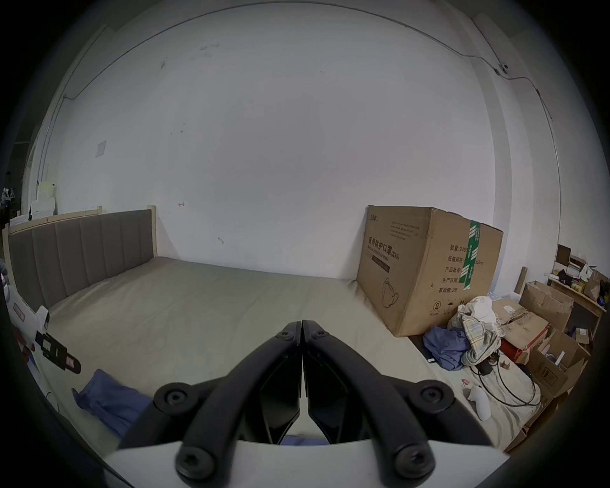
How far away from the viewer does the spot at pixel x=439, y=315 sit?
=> around 0.567 metres
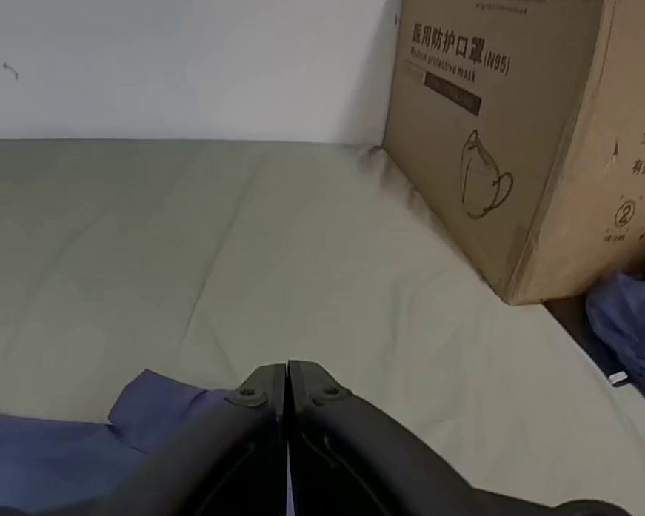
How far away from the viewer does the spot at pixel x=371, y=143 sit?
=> around 1.025 metres
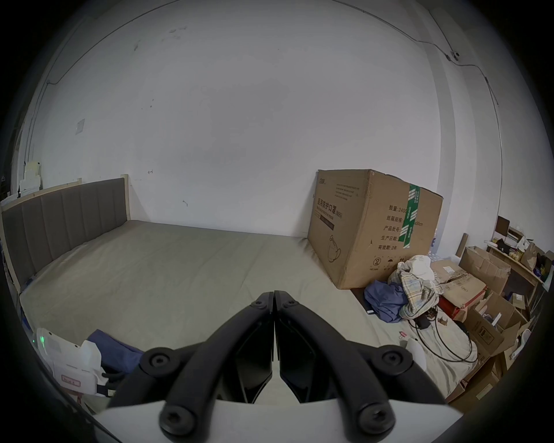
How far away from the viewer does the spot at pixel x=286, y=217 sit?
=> around 1.171 metres
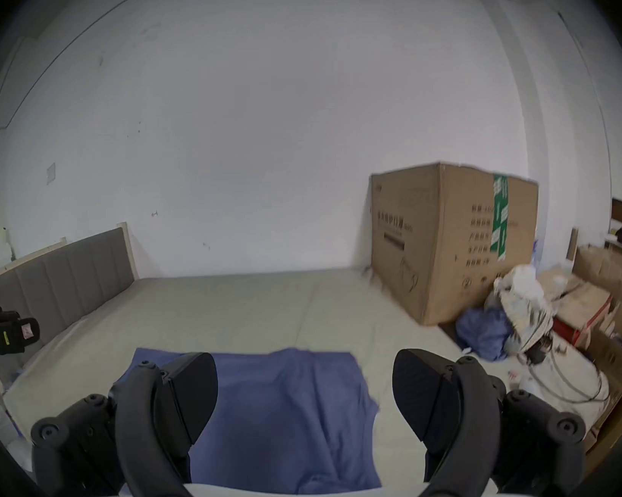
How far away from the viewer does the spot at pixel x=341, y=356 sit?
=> around 0.506 metres
